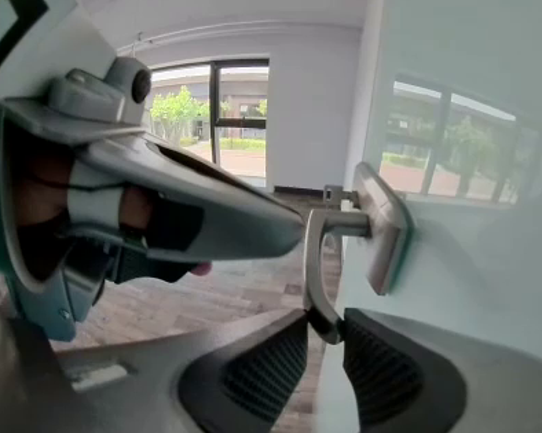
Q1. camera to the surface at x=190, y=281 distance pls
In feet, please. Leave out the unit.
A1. 4.6

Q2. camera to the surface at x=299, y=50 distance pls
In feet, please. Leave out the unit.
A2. 6.3

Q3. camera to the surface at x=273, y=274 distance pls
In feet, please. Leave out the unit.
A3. 4.7

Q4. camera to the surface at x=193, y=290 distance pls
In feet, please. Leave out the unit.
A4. 4.4

